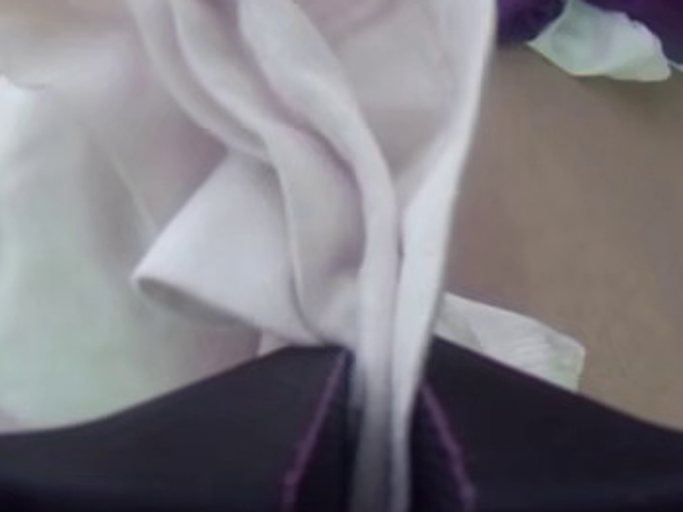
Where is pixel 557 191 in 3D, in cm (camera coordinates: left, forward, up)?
(-11.9, 35.5, 3.4)

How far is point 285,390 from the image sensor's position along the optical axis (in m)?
0.077

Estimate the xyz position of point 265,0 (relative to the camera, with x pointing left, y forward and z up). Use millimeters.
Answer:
(14, 112, 45)

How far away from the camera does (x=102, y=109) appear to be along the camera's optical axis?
0.428 ft

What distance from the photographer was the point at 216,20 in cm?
11.5

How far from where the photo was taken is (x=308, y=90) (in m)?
0.110

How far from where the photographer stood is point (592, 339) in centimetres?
32.9

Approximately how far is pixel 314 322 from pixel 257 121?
0.113 ft

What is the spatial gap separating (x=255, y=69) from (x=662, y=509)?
0.098 metres

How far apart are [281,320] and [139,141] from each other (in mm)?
50

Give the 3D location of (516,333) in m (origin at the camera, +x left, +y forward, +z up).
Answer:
(-0.082, 0.310, -0.038)

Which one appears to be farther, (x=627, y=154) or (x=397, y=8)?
(x=627, y=154)

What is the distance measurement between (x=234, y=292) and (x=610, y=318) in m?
0.279

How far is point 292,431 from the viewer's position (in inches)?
2.48

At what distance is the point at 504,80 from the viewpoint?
0.370 metres

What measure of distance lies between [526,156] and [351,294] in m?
0.276

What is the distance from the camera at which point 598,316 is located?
337mm

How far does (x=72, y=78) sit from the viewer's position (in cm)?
13.0

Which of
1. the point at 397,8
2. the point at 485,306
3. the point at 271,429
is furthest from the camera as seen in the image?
the point at 485,306

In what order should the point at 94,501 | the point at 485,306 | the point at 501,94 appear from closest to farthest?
the point at 94,501, the point at 485,306, the point at 501,94

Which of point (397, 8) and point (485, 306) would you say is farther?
point (485, 306)

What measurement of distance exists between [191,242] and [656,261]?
0.334 metres

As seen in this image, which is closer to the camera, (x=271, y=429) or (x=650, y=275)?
(x=271, y=429)
